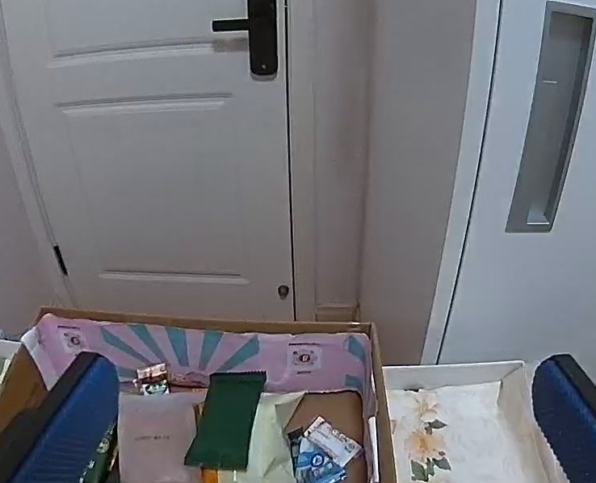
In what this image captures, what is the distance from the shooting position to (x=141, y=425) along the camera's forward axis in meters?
0.370

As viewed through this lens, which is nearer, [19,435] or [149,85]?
[19,435]

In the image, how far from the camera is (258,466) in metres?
0.360

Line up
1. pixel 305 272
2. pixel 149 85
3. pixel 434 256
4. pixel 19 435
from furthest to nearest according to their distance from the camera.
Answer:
pixel 305 272, pixel 149 85, pixel 434 256, pixel 19 435

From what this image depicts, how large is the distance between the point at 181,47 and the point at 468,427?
39.19 inches

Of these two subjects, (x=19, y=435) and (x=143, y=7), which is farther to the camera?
(x=143, y=7)

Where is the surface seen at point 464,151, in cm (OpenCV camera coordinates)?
(12.6, -6.8, 35.7)

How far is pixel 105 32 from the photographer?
1048 millimetres

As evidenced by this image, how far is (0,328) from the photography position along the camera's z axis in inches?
47.81

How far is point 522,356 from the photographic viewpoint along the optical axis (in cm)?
49.2

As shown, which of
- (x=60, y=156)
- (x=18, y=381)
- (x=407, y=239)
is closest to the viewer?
(x=18, y=381)

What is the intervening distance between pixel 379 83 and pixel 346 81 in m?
0.215

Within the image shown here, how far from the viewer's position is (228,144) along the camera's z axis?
3.973 ft

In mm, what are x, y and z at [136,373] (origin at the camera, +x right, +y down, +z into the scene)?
(-159, 130, 455)

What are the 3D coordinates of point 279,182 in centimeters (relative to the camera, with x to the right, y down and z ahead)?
(-4.7, -15.1, 126.6)

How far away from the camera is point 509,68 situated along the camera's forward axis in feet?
1.040

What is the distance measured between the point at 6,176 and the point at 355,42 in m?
1.010

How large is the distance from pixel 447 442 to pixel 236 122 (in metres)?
0.939

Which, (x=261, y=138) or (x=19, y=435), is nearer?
(x=19, y=435)

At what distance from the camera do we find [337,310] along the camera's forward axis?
5.004 feet

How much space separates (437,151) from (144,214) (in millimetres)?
1071

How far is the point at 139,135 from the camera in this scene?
3.948 feet

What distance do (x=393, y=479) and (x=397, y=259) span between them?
0.429 m
